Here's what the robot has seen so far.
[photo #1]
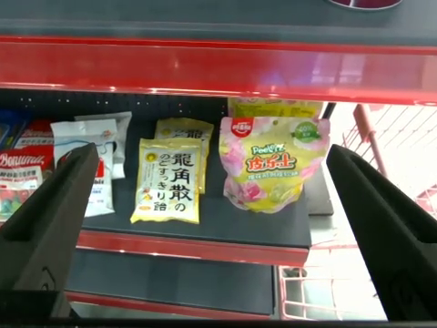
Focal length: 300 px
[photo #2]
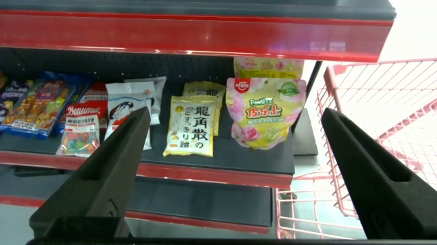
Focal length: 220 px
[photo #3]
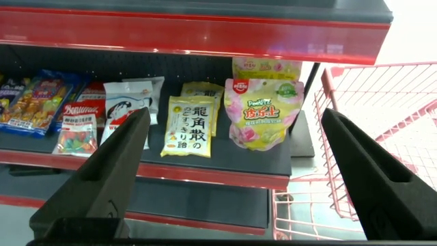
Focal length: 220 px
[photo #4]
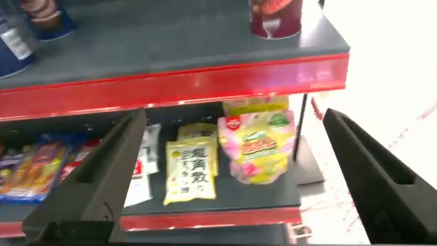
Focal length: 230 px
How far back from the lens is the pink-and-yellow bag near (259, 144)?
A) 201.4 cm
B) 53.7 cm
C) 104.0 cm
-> B
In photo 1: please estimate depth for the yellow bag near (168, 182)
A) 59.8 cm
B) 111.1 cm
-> A
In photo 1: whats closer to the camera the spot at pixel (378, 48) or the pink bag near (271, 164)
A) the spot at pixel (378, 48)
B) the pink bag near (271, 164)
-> A
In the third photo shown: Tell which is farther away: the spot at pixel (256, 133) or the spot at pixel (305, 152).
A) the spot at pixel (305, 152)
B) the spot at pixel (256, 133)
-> A
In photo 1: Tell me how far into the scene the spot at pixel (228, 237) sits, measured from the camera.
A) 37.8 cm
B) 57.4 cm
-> B
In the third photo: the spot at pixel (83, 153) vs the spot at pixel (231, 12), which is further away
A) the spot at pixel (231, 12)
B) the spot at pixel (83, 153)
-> B
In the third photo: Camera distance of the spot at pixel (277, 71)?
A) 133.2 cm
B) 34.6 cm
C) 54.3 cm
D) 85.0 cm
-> C
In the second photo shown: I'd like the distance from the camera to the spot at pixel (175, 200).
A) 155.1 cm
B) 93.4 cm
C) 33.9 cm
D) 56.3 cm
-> B
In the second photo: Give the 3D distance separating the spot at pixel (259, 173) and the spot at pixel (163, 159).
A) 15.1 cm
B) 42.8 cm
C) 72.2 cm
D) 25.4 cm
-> D
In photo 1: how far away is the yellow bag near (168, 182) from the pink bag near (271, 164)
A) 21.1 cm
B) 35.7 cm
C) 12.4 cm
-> A
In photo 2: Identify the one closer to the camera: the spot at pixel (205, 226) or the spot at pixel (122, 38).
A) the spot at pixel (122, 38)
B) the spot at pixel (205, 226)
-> A
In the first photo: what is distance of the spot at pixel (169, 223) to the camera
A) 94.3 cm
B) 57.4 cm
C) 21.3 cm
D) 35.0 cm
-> B
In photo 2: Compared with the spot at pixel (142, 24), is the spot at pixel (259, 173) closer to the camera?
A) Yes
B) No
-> B
